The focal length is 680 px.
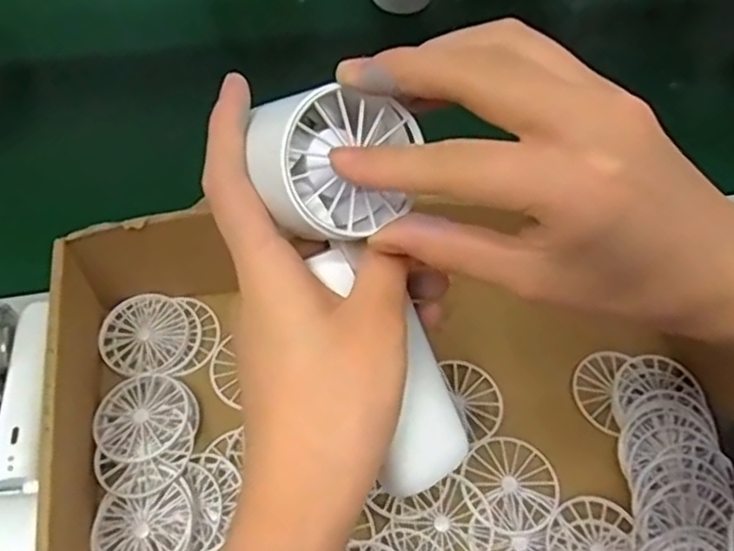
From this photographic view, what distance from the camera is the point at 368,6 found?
1.953 ft

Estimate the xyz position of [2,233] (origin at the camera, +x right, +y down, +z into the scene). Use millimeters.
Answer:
(-506, -59, 913)

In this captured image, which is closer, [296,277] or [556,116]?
[556,116]

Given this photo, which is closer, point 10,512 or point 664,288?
point 664,288

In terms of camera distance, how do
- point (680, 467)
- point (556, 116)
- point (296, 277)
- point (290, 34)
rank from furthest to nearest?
point (290, 34), point (680, 467), point (296, 277), point (556, 116)

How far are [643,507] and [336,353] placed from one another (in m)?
0.219

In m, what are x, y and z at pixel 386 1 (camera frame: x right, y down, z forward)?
(0.017, -0.242, 0.586)

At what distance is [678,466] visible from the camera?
0.362 m

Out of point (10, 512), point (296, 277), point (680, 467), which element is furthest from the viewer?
point (680, 467)

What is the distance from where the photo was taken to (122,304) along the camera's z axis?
0.406 meters

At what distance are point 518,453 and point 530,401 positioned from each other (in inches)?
1.27

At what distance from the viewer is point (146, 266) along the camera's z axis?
0.384 meters

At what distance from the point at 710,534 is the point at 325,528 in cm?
22.8

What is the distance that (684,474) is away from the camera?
35.8 centimetres

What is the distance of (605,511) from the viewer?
1.201 feet

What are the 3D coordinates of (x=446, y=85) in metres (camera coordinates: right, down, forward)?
(0.024, -0.059, 0.208)

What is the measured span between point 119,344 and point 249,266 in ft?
0.656

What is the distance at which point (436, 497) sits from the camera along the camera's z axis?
0.363 m

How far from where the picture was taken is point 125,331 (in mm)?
400

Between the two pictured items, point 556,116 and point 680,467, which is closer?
point 556,116

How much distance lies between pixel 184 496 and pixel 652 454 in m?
0.243

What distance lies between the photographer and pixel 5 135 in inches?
34.99

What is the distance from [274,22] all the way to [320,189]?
1.308ft
